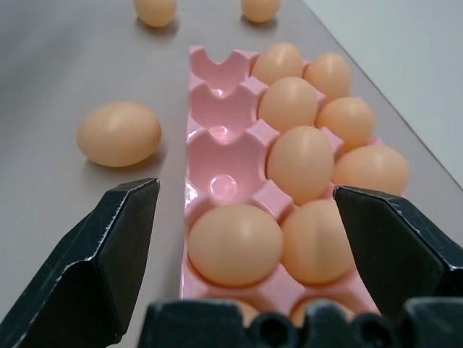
* **the egg near (x=119, y=134)_width (cm):** 4.8
